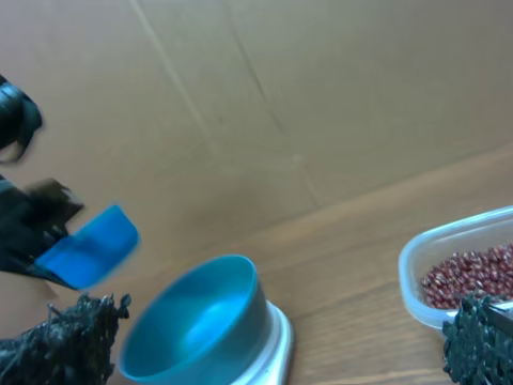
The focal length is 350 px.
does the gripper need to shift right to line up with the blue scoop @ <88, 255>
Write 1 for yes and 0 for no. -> 0
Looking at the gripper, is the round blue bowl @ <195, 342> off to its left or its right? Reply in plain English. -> Left, judging by the image.
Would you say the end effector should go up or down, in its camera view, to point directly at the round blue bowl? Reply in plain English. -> Looks like down.
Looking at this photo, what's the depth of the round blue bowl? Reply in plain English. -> I'd say 428 millimetres.
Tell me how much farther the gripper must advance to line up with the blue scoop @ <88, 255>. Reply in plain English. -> Looks like 197 millimetres.
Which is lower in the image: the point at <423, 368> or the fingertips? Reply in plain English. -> In the image, the point at <423, 368> appears lower than the fingertips.
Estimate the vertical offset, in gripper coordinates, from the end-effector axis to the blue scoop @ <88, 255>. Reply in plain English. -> Move 118 millimetres down.
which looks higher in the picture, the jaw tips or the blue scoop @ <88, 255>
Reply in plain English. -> In the picture, the blue scoop @ <88, 255> appears higher than the jaw tips.
